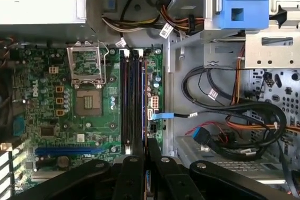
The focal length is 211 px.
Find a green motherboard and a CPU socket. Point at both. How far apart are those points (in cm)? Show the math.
Green motherboard: pixel (46, 125), depth ≈ 33.2 cm
CPU socket: pixel (86, 101), depth ≈ 33.0 cm
Difference in the image plane ≈ 7.6 cm
Depth difference = 33.2 - 33.0 = 0.2 cm
Distance = √(difference in the image plane² + depth difference²) = √(7.6² + 0.2²) = 7.6 cm
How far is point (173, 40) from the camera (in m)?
0.333
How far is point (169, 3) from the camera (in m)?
0.273
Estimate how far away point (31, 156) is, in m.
0.335
